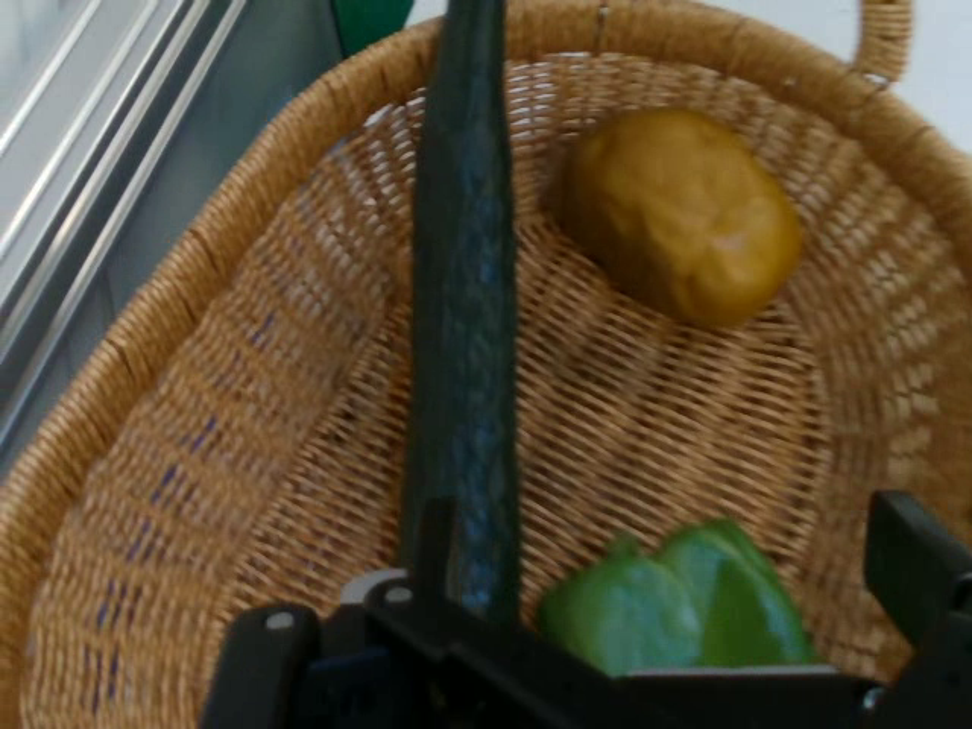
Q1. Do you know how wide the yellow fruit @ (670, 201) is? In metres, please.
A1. About 0.086 metres.

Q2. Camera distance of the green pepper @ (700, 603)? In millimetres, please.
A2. About 242 millimetres.

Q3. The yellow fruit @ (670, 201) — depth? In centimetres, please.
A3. About 30.7 centimetres.

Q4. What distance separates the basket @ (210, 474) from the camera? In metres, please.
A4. About 0.315 metres.

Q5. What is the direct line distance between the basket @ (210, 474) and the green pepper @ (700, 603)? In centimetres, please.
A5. About 16.9 centimetres.

